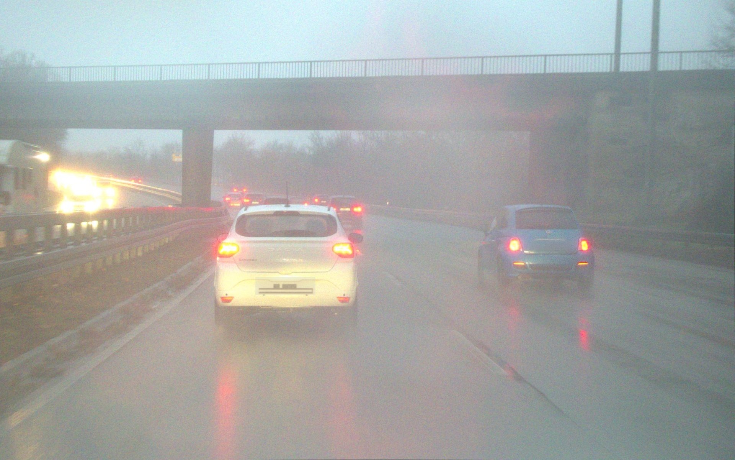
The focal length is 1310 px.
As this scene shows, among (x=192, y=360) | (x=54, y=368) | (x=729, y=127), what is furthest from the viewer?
(x=729, y=127)

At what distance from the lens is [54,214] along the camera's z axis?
12.5m

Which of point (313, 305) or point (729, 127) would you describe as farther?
point (729, 127)

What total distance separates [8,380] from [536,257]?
10.9 meters

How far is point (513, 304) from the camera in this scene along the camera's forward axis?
2131 centimetres

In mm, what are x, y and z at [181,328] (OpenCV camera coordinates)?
(-2034, 1131, 14518)

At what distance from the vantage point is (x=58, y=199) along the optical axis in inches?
490

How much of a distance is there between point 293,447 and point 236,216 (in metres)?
2.60

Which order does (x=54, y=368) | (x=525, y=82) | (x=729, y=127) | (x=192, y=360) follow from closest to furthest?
(x=54, y=368) → (x=192, y=360) → (x=729, y=127) → (x=525, y=82)

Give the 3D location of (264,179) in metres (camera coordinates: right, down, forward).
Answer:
(-1.11, -0.50, 14.54)

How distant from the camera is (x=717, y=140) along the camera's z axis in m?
46.4

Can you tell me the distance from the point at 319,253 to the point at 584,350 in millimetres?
7991

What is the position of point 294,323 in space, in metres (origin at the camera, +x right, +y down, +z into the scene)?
(-0.78, 1.08, 14.52)

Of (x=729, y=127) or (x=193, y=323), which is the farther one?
(x=729, y=127)

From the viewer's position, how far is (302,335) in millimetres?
14496

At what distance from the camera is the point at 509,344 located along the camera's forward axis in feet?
69.8

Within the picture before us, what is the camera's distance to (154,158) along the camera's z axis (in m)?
12.5

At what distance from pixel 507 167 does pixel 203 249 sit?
8099 millimetres

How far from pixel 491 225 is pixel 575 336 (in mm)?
2246

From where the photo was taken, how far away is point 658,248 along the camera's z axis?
21.1m

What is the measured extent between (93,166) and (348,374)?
3.78 metres

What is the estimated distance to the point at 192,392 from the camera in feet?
47.4

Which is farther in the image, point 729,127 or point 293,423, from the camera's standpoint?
point 729,127
